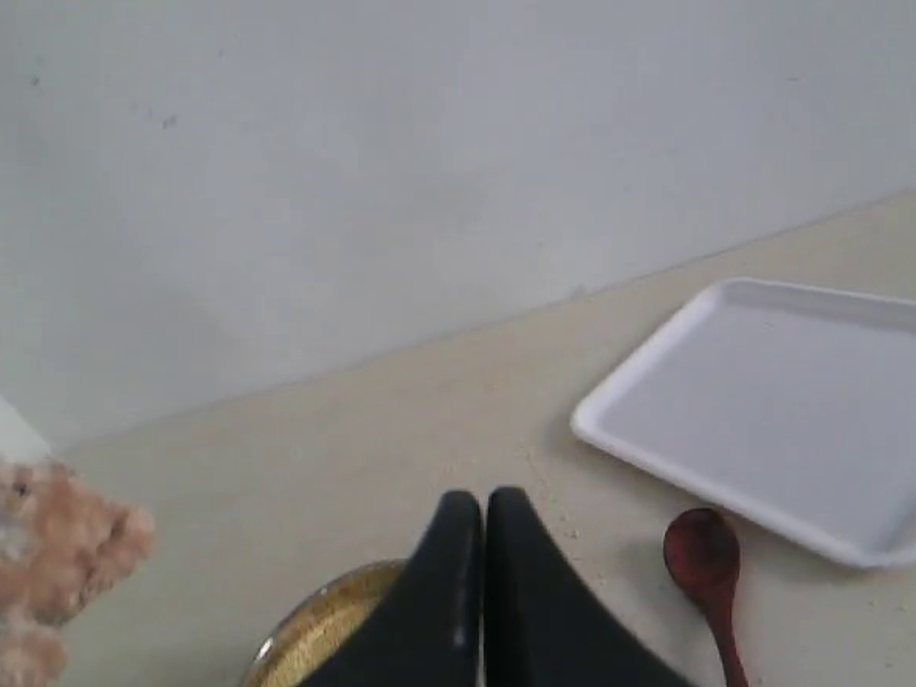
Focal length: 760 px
The position of the tray @ (817,411), relative to the steel bowl @ (330,613) in the camera's left/right, up/down and forward/back directions, is 30 cm right, 12 cm up and 2 cm forward.
direction to move the steel bowl @ (330,613) to reach the spoon @ (699,542), left or right: right
Looking at the image, the tray @ (817,411) is positioned relative to the spoon @ (699,542) in this vertical direction: up.
